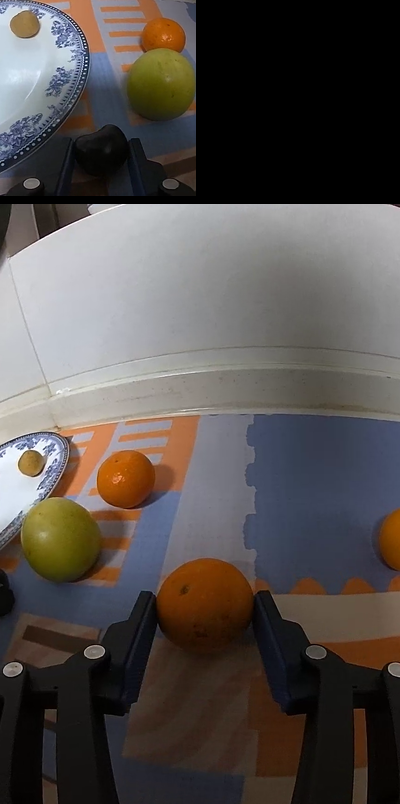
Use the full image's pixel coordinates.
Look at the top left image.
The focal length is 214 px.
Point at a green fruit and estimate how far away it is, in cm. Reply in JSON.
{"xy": [161, 84], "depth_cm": 12.4}
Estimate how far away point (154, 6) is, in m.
0.254
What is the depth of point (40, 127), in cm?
12.4
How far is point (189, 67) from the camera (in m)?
0.131
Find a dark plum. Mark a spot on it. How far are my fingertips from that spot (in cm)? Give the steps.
Where the fingertips would meet: pixel (100, 145), depth ~ 13.1 cm
Dark plum: pixel (101, 150), depth ~ 10.6 cm
Forward = object depth - fingertip depth = 10.6 - 13.1 = -2.5 cm
Right of the fingertips ~ 0.1 cm
Down from the fingertips ~ -0.4 cm
Straight-line distance = sqrt(forward**2 + right**2 + down**2) = sqrt((-2.5)**2 + 0.1**2 + (-0.4)**2) = 2.5 cm
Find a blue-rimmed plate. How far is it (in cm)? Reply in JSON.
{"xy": [68, 69], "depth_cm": 15.9}
